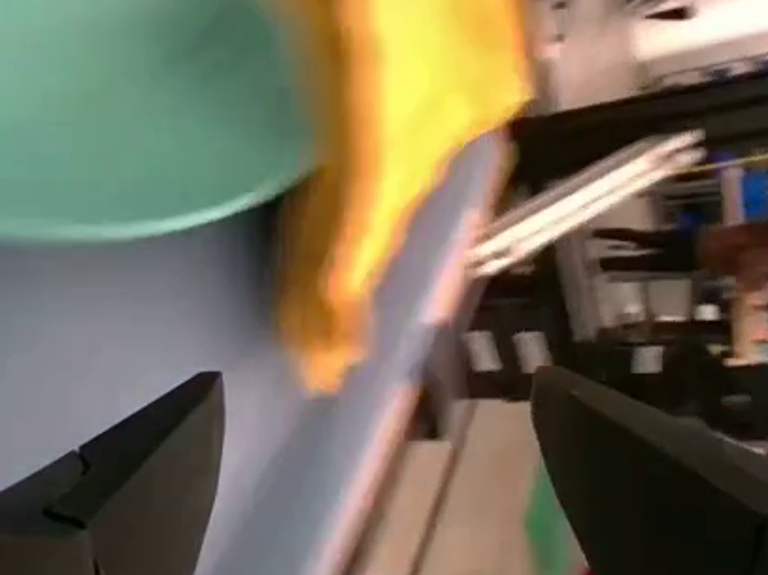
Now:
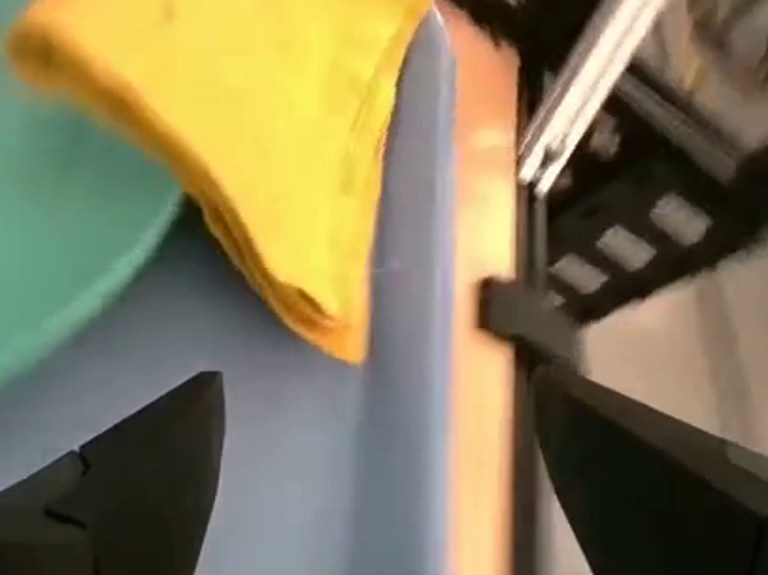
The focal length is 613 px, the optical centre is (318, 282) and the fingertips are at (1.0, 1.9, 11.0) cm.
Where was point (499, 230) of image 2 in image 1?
[451, 287]
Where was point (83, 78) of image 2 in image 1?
[334, 4]
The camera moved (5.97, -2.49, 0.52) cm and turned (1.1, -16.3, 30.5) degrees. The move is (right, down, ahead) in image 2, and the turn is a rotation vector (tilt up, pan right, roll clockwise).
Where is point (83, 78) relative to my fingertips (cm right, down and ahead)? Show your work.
In image 1: (334, 4)
Lens distortion: small
Corrected for the turn = (334, 4) rotated by (-1.1, 16.3, -30.5) degrees = (360, -1)
Disparity in x = 360 - 83 = 277 px
Pixels from centre = 360 - 318 = 42 px
Depth = (focal length · move right - pixels from centre · move ahead) / disparity = (613 · 5.97 - 42 · 0.52) / 277 = (3659.61 - 21.84) / 277 = 3637.77 / 277 = 13.1 cm
Right of the camera = (x - centre x) · depth / focal length = (83 - 318) · 13.1 / 613 = -5.0 cm
Down from the camera = (y - centre y) · depth / focal length = (78 - 282) · 13.1 / 613 = -4.4 cm
From the fingertips = (right, down, depth) - fingertips = (-5.0, -4.4, 13.1) - (1.0, 1.9, 11.0) = (-6.0, -6.3, 2.1) cm
Between the fingers? no
